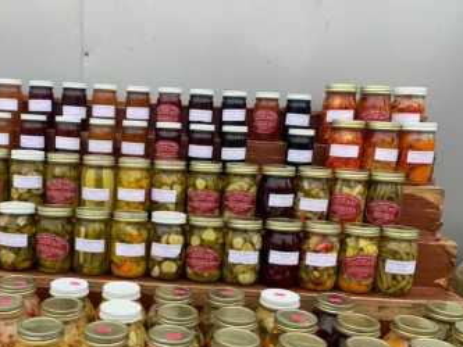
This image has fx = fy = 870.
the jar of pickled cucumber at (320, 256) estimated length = 13 centimetres
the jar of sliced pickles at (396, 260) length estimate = 13 centimetres
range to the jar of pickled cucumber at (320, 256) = 163 centimetres
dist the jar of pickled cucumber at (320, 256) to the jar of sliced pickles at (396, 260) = 14 centimetres
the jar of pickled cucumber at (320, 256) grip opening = 7 centimetres
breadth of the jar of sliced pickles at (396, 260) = 7 centimetres
